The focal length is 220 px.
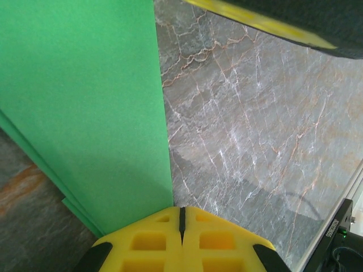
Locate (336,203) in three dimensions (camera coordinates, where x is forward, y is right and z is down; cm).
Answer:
(33.0, 23.6, 10.0)

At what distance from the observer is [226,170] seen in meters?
0.118

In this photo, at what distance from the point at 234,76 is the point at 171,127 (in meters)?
0.046

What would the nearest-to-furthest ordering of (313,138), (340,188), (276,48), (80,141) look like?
(80,141), (276,48), (313,138), (340,188)

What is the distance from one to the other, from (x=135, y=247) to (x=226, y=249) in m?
0.029

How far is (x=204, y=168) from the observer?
0.105 m

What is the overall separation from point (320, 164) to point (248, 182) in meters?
0.154

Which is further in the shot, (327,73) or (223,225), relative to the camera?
(327,73)

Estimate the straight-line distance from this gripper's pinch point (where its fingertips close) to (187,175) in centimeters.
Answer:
1.8

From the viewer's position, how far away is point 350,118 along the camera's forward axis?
31.4 centimetres

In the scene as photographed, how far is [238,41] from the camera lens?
0.109 metres

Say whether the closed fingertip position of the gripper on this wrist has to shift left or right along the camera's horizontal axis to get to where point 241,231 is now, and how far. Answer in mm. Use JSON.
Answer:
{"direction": "right", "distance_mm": 19}

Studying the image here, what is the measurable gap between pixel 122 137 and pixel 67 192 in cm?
2.2

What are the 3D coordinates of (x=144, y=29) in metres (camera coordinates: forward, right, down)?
(0.072, -0.011, -0.035)

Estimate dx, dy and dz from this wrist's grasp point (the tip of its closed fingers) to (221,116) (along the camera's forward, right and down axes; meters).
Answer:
(0.015, 0.020, -0.044)

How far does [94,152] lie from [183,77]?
0.147ft

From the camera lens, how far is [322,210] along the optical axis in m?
0.277

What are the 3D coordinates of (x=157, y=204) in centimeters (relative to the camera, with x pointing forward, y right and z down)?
(8.5, -0.8, 2.6)

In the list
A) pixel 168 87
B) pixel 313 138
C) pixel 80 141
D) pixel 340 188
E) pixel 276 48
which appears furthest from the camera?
pixel 340 188

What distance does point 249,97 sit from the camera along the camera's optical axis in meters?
0.124

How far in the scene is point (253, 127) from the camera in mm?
131

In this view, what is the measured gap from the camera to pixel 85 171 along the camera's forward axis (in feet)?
0.214

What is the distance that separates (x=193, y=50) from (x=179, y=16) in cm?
1.3

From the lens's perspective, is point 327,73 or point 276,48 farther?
point 327,73

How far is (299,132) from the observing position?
0.185m

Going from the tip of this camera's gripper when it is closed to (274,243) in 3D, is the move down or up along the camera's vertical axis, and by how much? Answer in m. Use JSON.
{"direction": "down", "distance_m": 0.052}
